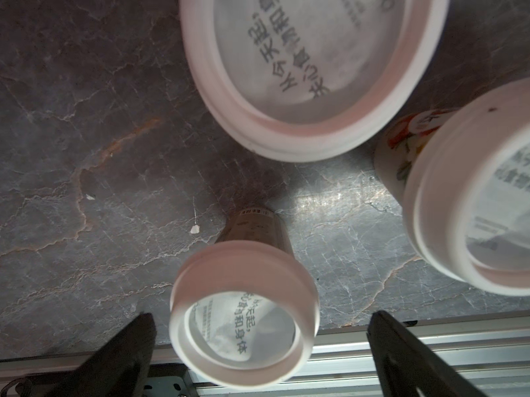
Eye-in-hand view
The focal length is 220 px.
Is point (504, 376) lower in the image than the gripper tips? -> yep
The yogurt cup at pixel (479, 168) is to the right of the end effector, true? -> yep
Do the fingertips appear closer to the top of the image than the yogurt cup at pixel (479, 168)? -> nope
